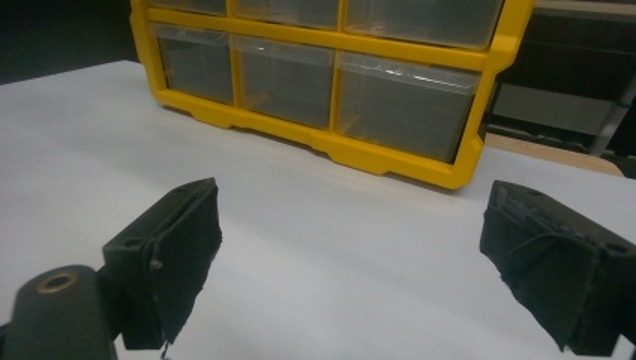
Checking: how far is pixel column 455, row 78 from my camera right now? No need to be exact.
10 inches.

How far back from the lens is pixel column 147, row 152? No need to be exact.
13 inches.

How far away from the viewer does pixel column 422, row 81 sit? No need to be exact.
10 inches.

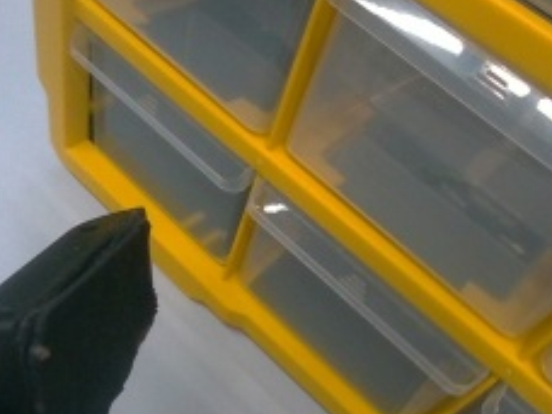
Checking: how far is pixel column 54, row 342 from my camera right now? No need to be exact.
3 inches.

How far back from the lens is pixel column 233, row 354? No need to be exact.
11 inches.

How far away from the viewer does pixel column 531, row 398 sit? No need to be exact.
7 inches.

